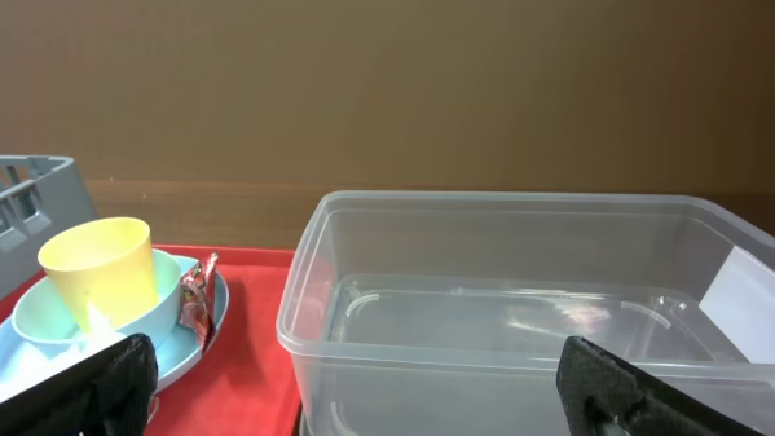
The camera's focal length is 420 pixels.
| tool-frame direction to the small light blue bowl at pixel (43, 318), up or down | Down. |
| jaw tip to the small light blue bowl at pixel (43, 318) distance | 33.1 centimeters. |
